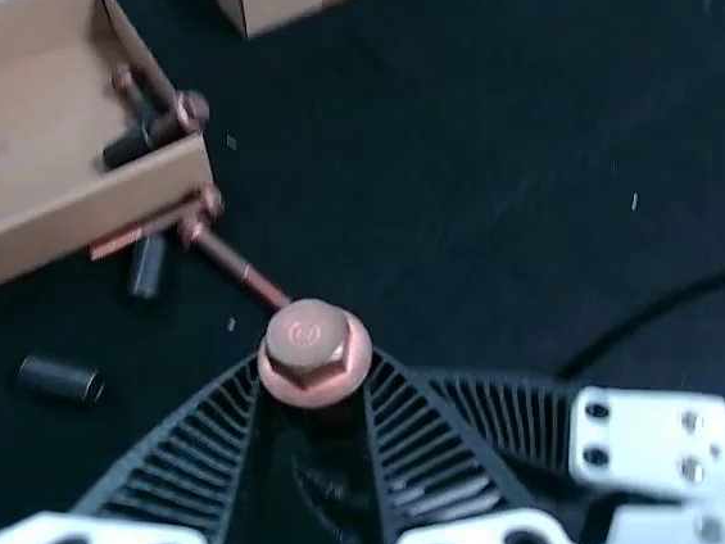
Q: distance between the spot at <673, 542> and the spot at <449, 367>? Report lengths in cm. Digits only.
18.4
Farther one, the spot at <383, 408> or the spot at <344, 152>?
spot at <344, 152>
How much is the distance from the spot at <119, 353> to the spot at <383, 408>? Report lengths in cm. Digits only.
22.3
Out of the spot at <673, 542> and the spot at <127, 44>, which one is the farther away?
spot at <127, 44>
